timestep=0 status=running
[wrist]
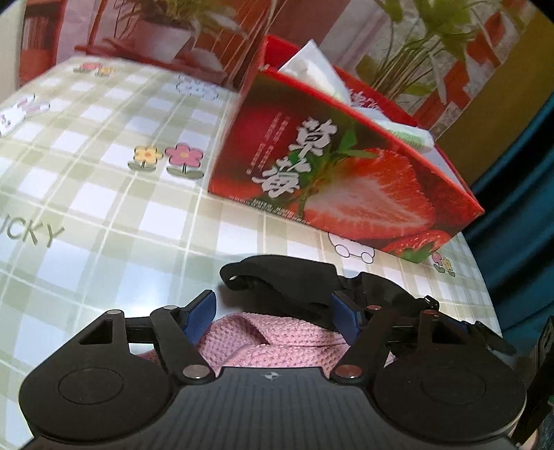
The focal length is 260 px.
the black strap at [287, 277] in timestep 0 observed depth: 156 millimetres
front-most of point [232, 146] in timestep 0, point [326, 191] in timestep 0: Point [232, 146] in timestep 0
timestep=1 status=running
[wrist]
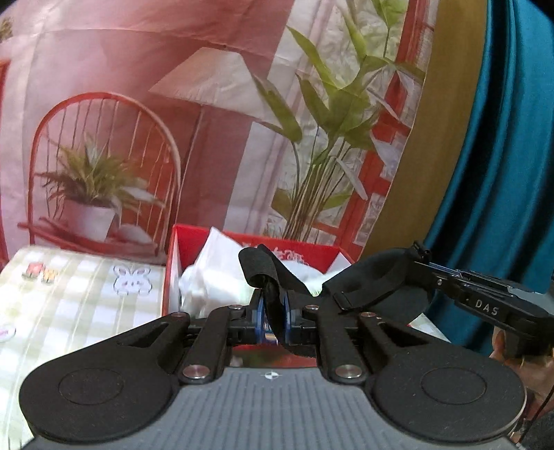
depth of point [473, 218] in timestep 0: 243 millimetres
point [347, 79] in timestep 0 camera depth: 325 millimetres
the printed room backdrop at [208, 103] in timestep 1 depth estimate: 437 millimetres
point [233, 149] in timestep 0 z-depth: 193 millimetres
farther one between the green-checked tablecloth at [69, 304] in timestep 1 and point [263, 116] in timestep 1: Point [263, 116] in timestep 1
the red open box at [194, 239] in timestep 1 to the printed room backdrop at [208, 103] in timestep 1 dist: 261 millimetres
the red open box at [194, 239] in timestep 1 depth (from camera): 376 millimetres
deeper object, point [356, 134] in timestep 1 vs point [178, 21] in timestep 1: Point [356, 134] in timestep 1
